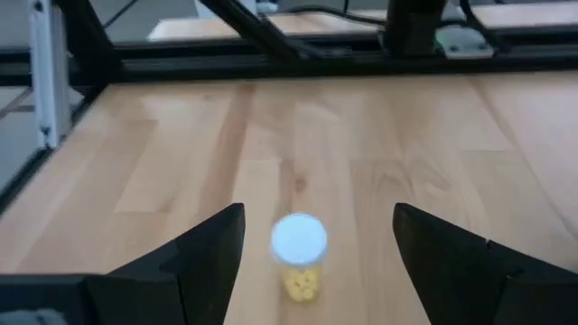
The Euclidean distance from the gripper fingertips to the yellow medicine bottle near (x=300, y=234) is 0.031 m.
